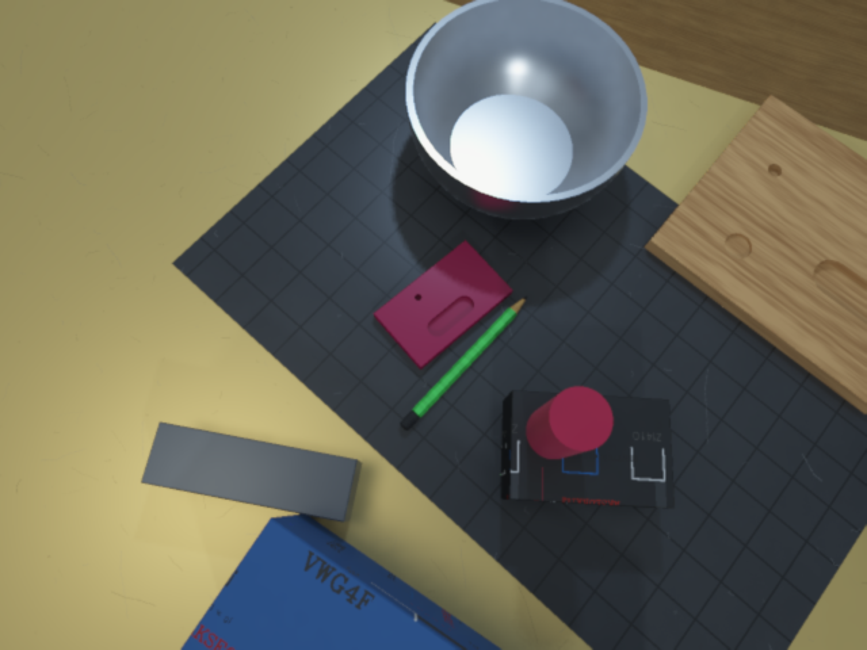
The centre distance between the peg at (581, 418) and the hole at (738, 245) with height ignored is 19.6cm.
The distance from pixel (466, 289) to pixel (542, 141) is 13.2cm.
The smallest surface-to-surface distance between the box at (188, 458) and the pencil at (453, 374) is 3.4cm.
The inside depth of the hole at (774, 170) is 0.6cm.
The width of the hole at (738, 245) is 1.9cm.
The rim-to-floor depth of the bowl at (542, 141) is 6.4cm.
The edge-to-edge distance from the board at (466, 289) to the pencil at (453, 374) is 0.7cm.
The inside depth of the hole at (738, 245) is 0.3cm.
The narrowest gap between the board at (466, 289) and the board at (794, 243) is 10.4cm.
